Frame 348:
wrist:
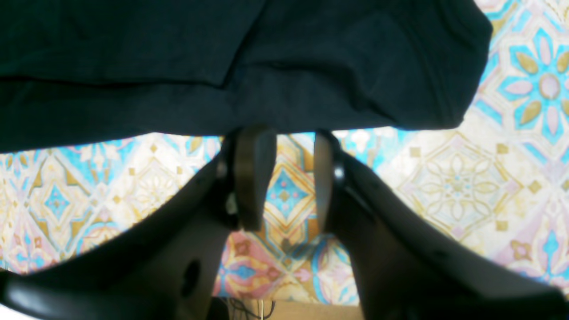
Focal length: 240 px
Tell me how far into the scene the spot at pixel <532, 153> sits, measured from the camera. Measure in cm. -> Approximately 15.9 centimeters
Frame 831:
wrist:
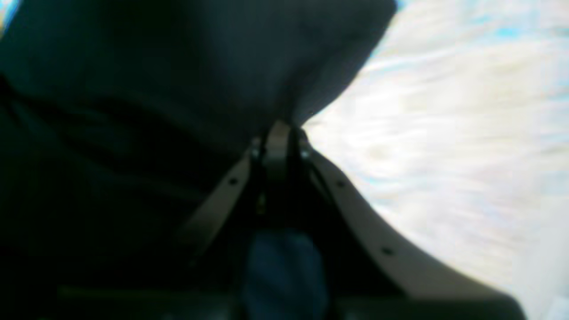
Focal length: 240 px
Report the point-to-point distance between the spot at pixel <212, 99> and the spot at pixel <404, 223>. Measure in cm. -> Approximately 18.1 centimeters
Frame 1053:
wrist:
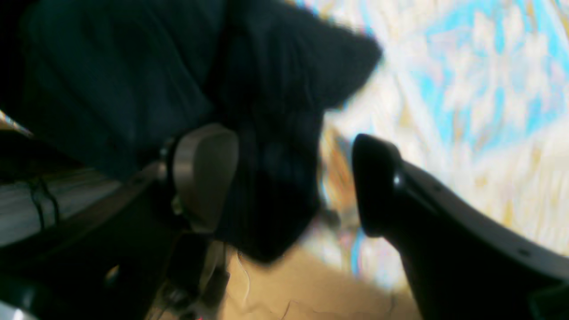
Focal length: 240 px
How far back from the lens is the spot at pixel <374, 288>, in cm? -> Approximately 19.2 centimeters
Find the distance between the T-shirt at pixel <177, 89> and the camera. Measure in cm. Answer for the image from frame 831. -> Approximately 14.2 centimeters
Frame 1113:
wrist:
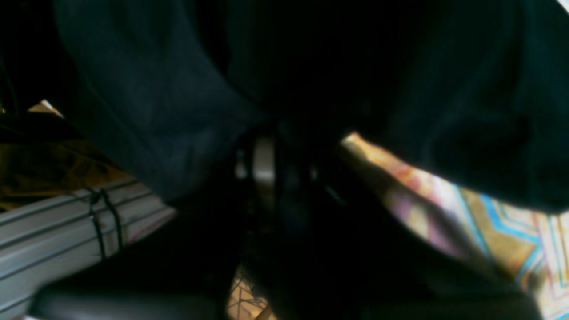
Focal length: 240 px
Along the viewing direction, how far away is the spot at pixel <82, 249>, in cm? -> Approximately 20.8 centimeters
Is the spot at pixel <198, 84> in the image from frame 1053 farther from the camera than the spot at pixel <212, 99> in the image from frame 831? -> Yes
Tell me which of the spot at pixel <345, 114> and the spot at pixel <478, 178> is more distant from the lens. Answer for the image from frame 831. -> The spot at pixel <478, 178>
